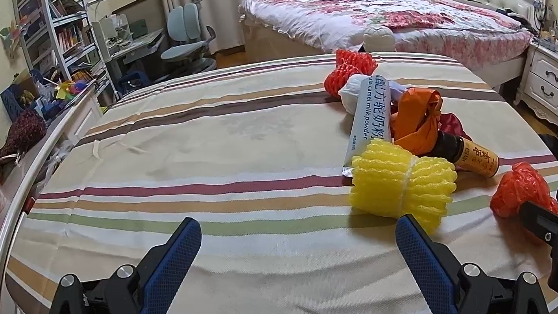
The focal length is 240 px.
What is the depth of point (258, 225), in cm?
16.9
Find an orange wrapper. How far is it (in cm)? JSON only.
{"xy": [414, 119], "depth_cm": 17.0}
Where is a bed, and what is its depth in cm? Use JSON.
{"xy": [373, 14], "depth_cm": 71.9}
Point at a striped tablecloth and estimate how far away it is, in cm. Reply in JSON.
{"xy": [215, 156], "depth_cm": 23.7}
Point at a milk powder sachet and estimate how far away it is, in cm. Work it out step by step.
Pixel: (367, 121)
Edges: (352, 123), (390, 131)
Span in the image = sqrt((390 - 352)^2 + (131 - 123)^2) = 39 px
Real span ≈ 3.2 cm
Depth = focal length * real span / span in the image = 240 * 3.2 / 39 = 19.7 cm
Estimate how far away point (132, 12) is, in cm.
188.4
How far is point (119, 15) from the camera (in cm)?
163.4
